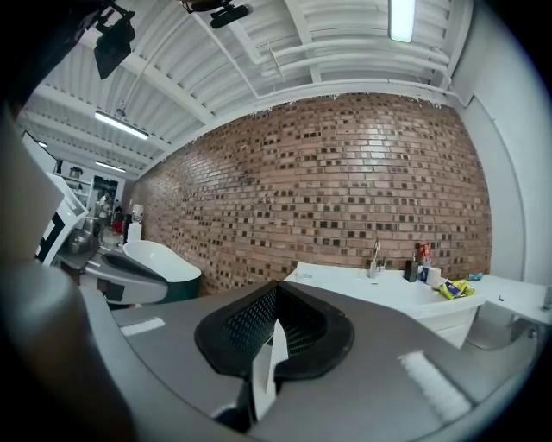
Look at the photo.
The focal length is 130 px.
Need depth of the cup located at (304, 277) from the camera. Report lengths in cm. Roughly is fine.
58

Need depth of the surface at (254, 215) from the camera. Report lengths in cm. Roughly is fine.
114

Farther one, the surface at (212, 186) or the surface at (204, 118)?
surface at (204, 118)

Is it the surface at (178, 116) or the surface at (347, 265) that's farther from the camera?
surface at (178, 116)

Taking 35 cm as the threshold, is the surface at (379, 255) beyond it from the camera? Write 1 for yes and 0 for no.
1

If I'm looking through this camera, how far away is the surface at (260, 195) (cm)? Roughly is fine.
114

